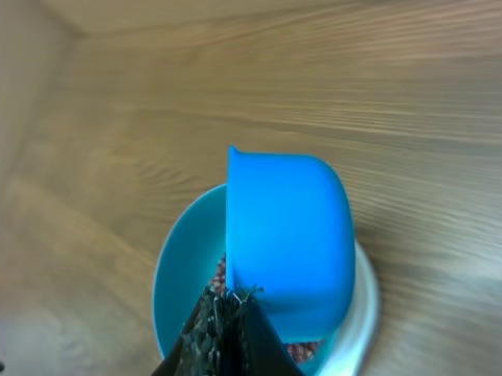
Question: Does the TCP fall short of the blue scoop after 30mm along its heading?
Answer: Nope.

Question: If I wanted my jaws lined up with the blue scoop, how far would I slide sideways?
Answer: 17mm right.

